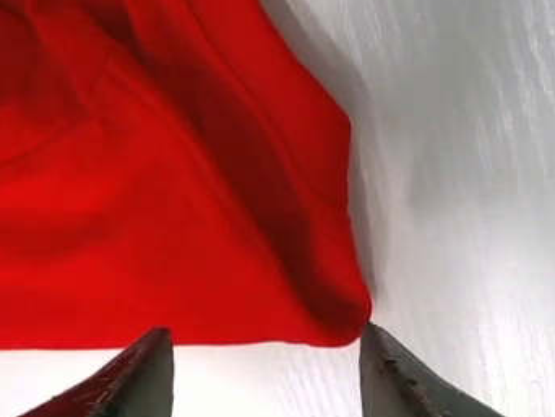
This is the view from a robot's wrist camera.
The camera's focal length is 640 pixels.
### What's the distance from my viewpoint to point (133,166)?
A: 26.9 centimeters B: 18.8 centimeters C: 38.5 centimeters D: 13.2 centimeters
B: 18.8 centimeters

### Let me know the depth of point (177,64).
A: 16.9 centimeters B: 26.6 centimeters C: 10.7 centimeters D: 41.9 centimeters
A: 16.9 centimeters

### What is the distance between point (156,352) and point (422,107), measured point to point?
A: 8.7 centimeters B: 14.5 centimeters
A: 8.7 centimeters

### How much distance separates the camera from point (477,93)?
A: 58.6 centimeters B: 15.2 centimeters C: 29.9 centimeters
B: 15.2 centimeters

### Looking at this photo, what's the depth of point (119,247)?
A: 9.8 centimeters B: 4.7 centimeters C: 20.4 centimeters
C: 20.4 centimeters

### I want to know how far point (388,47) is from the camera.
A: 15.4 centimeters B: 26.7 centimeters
A: 15.4 centimeters

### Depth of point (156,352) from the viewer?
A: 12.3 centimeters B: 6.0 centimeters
A: 12.3 centimeters

